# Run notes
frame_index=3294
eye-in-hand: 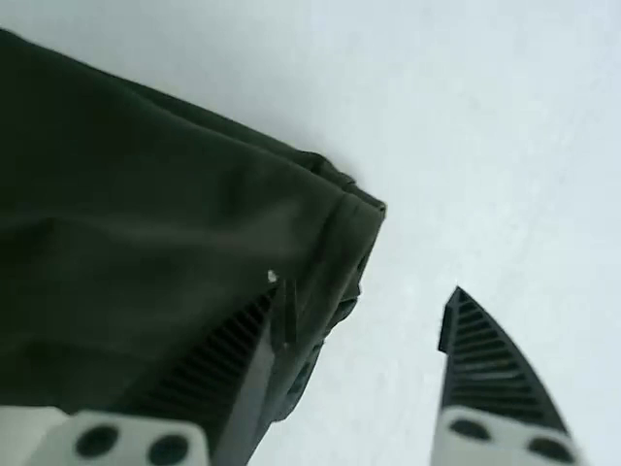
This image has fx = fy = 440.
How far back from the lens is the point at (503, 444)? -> The camera depth at the point at (503, 444) is 7.3 cm.
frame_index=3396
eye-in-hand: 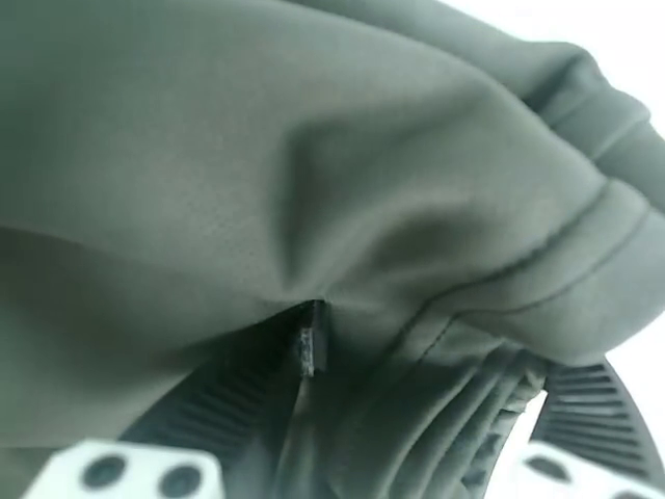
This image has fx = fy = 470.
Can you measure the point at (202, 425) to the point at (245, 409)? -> The real-world distance between the point at (202, 425) and the point at (245, 409) is approximately 1.1 cm.
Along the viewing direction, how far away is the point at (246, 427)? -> Along the camera's viewing axis, the point at (246, 427) is 11.0 cm out.
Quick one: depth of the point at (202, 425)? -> In camera coordinates, the point at (202, 425) has a depth of 10.9 cm.
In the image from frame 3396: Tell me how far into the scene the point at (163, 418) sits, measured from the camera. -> The photo places the point at (163, 418) at a depth of 10.8 cm.
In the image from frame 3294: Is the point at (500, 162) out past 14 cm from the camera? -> yep
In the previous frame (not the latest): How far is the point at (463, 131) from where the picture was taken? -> The point at (463, 131) has a depth from the camera of 20.7 cm.
